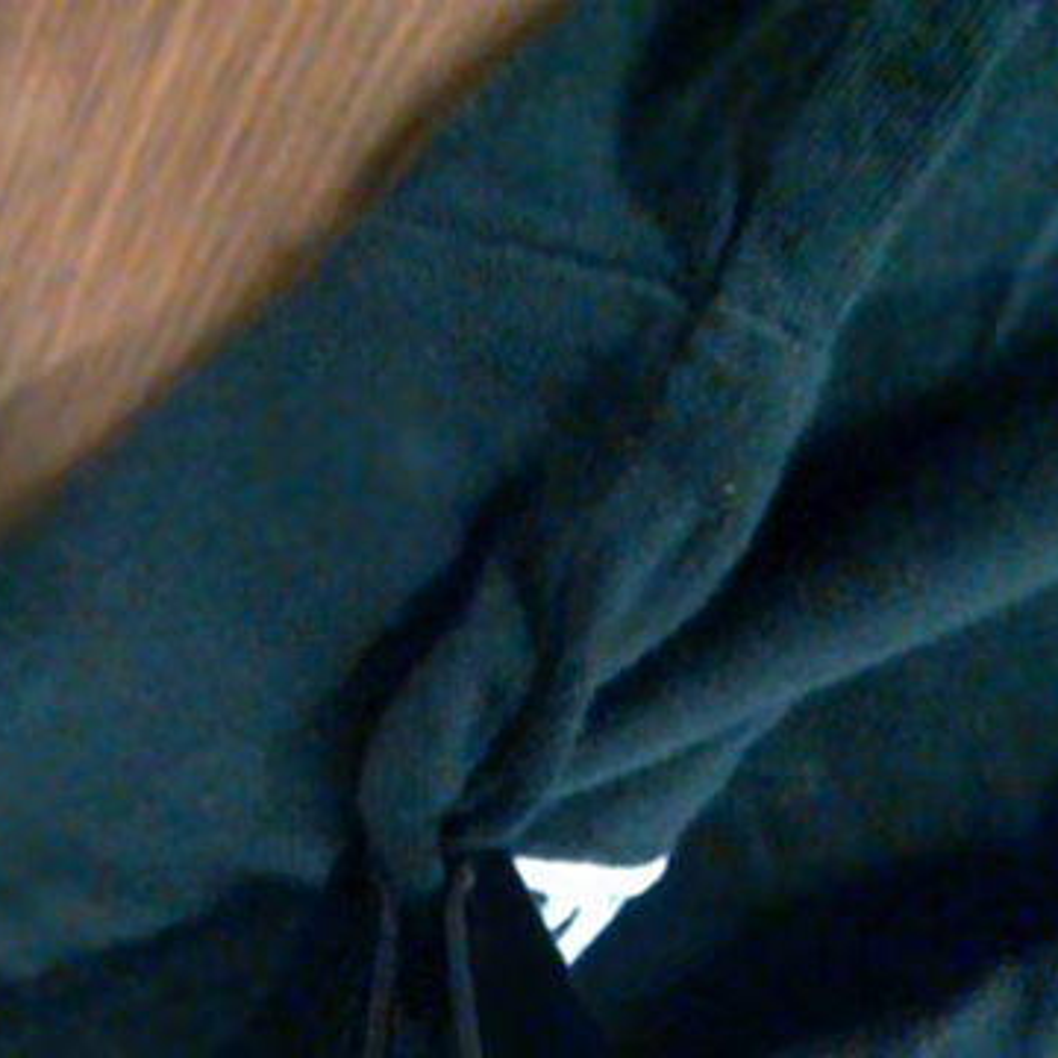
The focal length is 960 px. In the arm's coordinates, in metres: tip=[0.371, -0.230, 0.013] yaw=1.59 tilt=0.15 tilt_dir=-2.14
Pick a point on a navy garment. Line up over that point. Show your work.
Navy garment: at (683, 527)
Spot straight below the gripper: (438, 806)
Gap right in the image ≈ 0.024 m
Gap up in the image ≈ 0.032 m
Image right, in the arm's axes = (cos(yaw), sin(yaw)) = (cos(1.59), sin(1.59)) = (-0.019, 1.000)
Image up, in the arm's axes = (-sin(yaw), cos(yaw)) = (-1.000, -0.019)
Move = gap right × image right + gap up × image up = 0.024 × (-0.019, 1.000) + 0.032 × (-1.000, -0.019) = (-0.032, 0.023) m
Goal = tip + move = (0.371, -0.230) + (-0.032, 0.023) = (0.339, -0.207) m
Length of the move = √((-0.032)² + 0.023²) = 0.039 m
Lined up before moving (within 0.02 m)? 0.039 ≥ 0.02, so no
